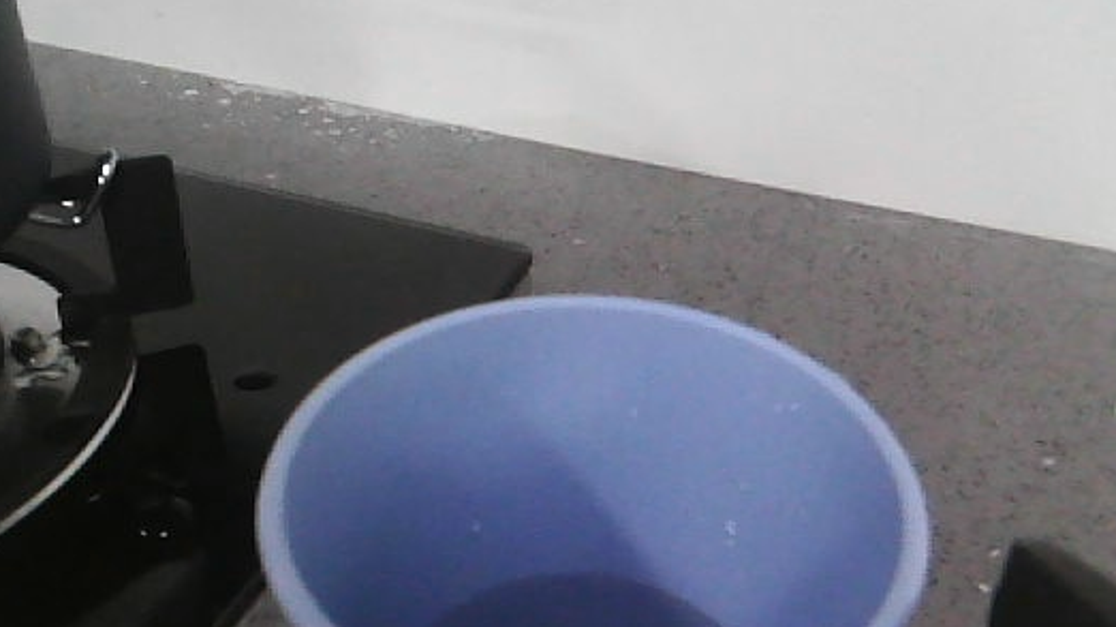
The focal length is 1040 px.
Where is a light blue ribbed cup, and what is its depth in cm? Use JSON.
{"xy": [595, 546], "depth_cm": 17.9}
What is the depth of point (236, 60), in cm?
48.8
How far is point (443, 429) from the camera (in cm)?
16.3
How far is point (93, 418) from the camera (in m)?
0.280
